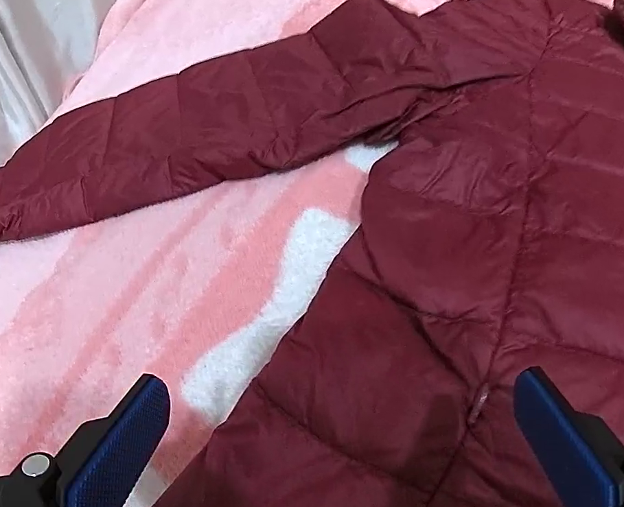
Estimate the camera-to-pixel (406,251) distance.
0.182 m or so.

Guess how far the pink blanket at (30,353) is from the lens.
It's about 0.198 m away.

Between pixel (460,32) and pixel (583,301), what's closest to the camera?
Pixel (583,301).

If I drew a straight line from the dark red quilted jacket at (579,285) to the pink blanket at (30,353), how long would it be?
Around 0.282 m, point to point.

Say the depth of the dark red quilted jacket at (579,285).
It's roughly 0.152 m from the lens.

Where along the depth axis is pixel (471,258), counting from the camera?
The camera is 0.173 m from pixel (471,258).

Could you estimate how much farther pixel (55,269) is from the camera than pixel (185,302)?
Just about 0.031 m.

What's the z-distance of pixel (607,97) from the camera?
0.221 m or so.

